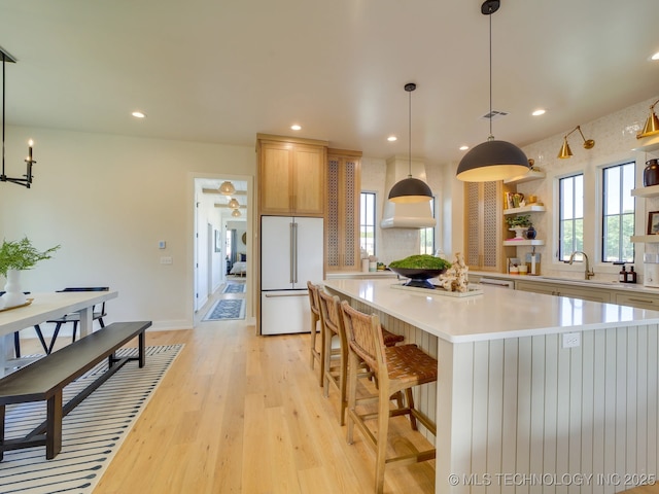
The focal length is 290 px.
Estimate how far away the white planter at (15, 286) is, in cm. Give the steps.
Edges: (13, 268), (13, 307)
Physical span ≈ 30.0 cm
Span in the image = 307 - 268 = 39 px
Distance = focal length · physical span / span in the image = 290 · 30.0 / 39 = 223.1 cm
